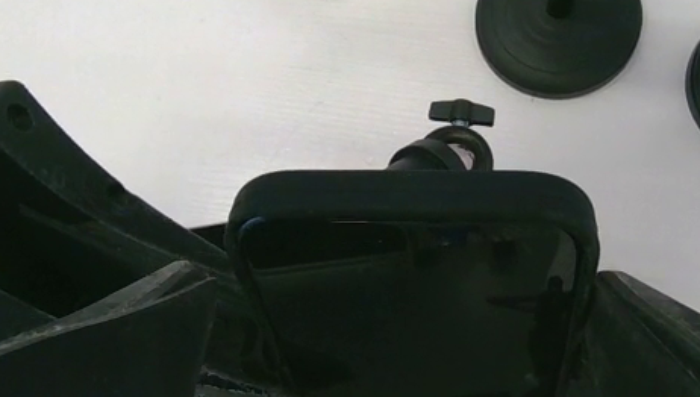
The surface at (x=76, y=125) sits 0.514 m from the camera.
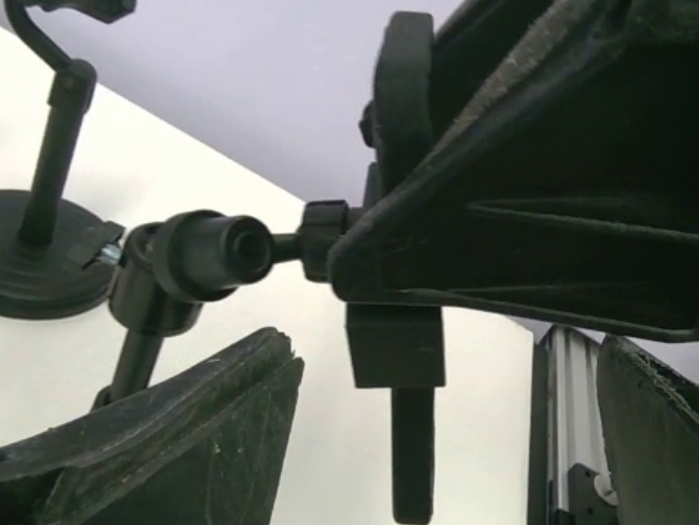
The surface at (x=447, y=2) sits 0.590 m from the camera.
